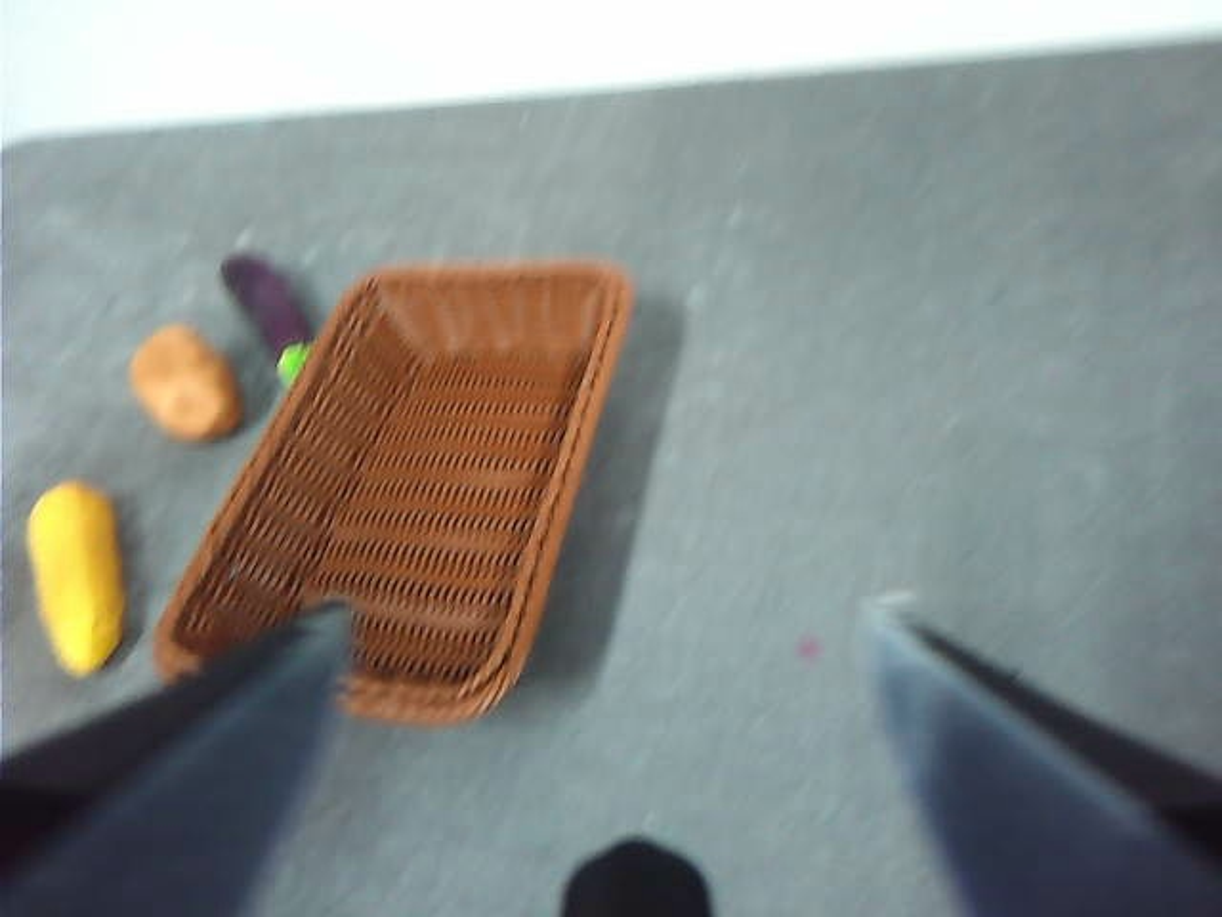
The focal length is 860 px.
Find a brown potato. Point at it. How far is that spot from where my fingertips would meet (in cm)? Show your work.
Where the fingertips would meet: at (625, 621), depth ≈ 13.4 cm
Brown potato: at (184, 383), depth ≈ 54.2 cm
Ahead = object depth − fingertip depth = 54.2 − 13.4 = 40.8 cm
Right of the fingertips ≈ -27.7 cm
Down from the fingertips ≈ -7.2 cm
Total distance = √(ahead² + right² + down²) = √(40.8² + (-27.7)² + (-7.2)²) = 49.8 cm
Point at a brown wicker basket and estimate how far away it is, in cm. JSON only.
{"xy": [405, 488], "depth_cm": 51.6}
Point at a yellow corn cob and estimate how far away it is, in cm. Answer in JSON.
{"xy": [69, 535], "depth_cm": 49.8}
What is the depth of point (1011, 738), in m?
0.10
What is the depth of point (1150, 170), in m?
0.56
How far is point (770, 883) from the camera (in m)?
0.36
